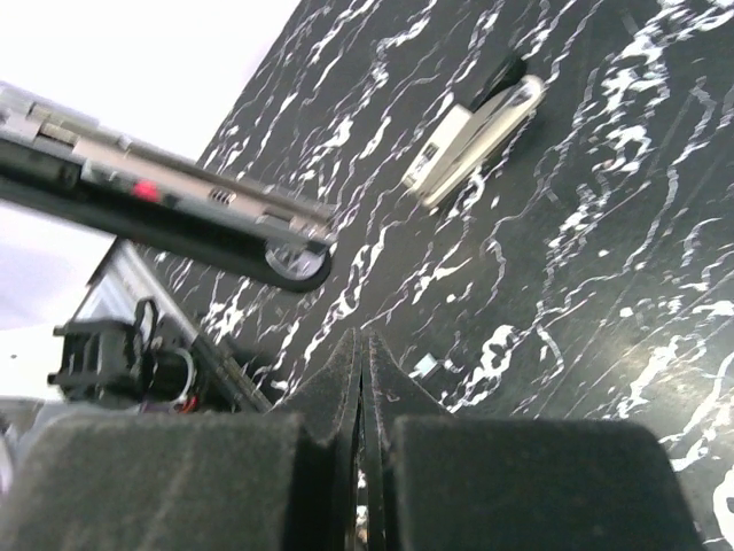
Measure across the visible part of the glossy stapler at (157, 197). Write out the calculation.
Physical span ≈ 3.5 cm
Endpoints: (140, 242), (173, 155)
Span in the image = √((173 - 140)² + (242 - 155)²) = 93 px
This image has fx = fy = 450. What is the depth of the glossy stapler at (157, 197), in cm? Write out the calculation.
Depth = focal length · physical span / span in the image = 450 · 3.5 / 93 = 16.9 cm
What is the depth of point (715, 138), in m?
0.328
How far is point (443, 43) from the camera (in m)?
0.495
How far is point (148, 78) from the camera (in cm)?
62.3
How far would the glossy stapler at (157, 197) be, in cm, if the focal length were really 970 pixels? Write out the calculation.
Depth = focal length · physical span / span in the image = 970 · 3.5 / 93 = 36.5 cm
